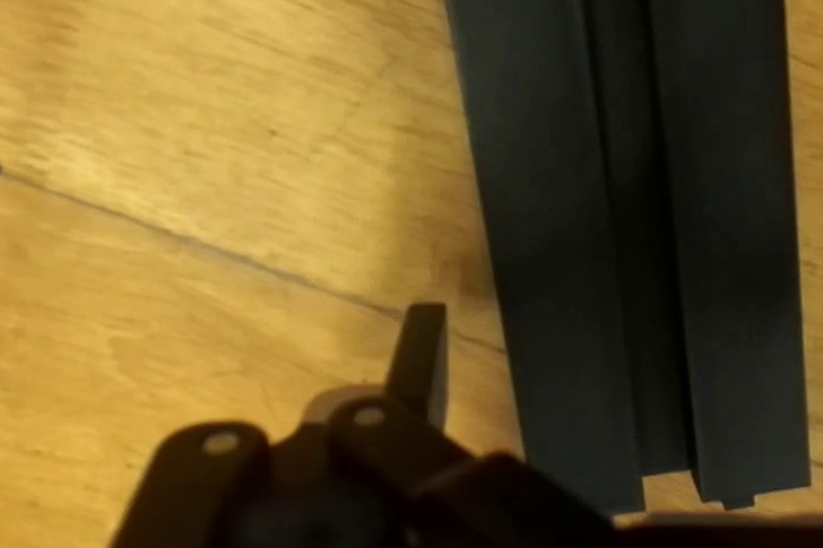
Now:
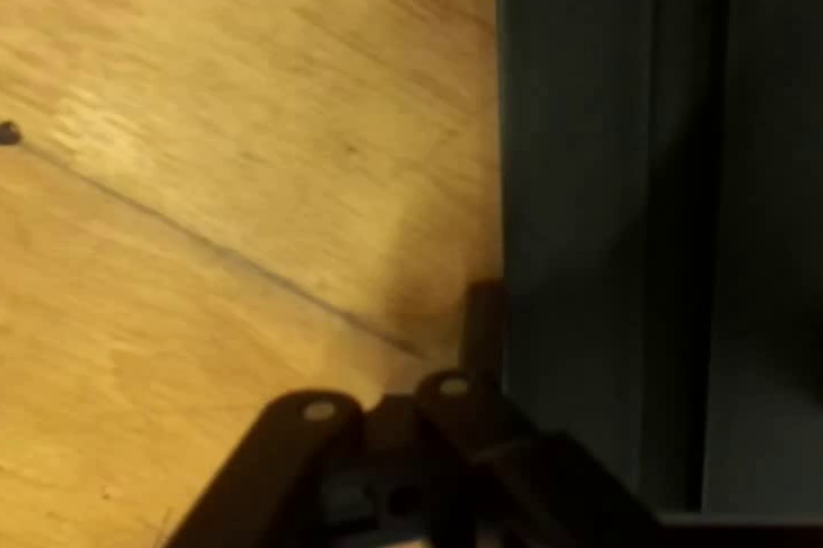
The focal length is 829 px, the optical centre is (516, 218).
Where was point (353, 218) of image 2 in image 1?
[287, 193]
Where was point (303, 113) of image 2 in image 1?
[227, 108]
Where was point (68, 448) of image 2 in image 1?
[89, 427]
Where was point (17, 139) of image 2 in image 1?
out of view
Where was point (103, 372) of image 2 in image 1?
[105, 358]
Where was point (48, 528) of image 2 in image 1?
[86, 500]
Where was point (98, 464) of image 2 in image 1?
[117, 439]
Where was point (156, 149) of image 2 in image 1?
[111, 159]
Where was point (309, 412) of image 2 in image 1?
on the gripper
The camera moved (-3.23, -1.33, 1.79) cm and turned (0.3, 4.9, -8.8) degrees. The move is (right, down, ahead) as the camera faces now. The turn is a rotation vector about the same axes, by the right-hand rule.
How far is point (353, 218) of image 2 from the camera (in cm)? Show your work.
Same point in image 1: (287, 193)
Lens distortion: small
With the camera's turn undone = (287, 193) rotated by (-0.3, -4.9, 8.8) degrees = (215, 155)
Shift in x = 215 - 353 = -138 px
Pixels from centre = 215 - 516 = -301 px
Depth = (focal length × move right - pixels from centre × move ahead) / shift = (829 × (-3.23) - (-301) × 1.79) / (-138) = (-2677.67 - (-538.79)) / (-138) = -2138.88 / (-138) = 15.5 cm
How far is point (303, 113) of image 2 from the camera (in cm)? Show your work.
Same point in image 1: (227, 108)
Lens distortion: small
With the camera's turn undone = (227, 108) rotated by (-0.3, -4.9, 8.8) degrees = (166, 59)
Shift in x = 166 - 303 = -137 px
Pixels from centre = 166 - 516 = -350 px
Depth = (focal length × move right - pixels from centre × move ahead) / shift = (829 × (-3.23) - (-350) × 1.79) / (-137) = (-2677.67 - (-626.5)) / (-137) = -2051.17 / (-137) = 15.0 cm
